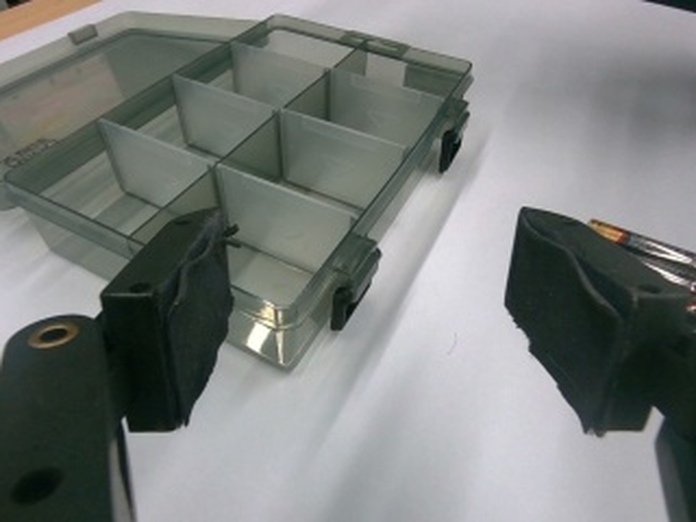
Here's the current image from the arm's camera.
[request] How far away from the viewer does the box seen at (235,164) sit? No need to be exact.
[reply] 20 cm or so.
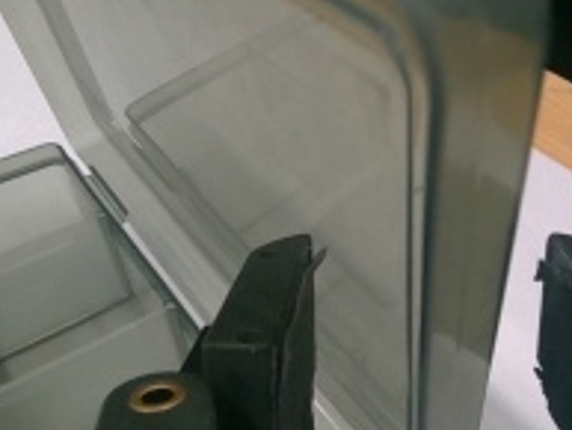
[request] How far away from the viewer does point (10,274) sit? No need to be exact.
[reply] 21 cm or so.
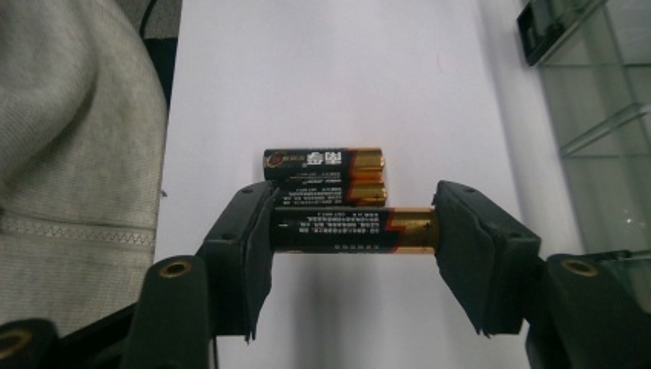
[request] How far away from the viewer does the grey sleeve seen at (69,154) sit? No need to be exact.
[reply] 17 cm or so.
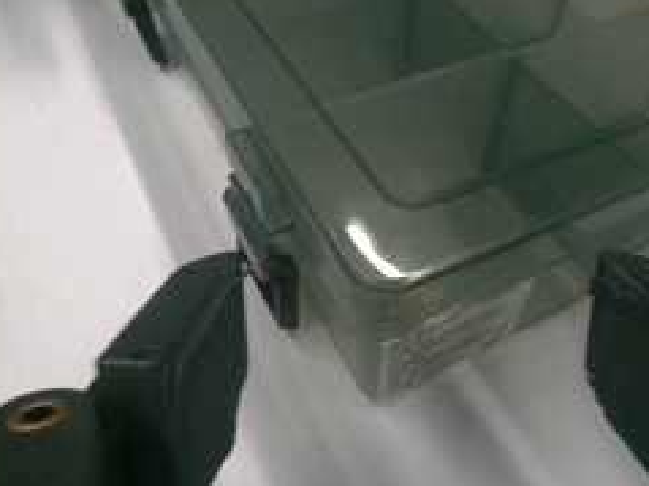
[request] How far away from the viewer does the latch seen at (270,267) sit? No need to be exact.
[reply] 12 cm or so.
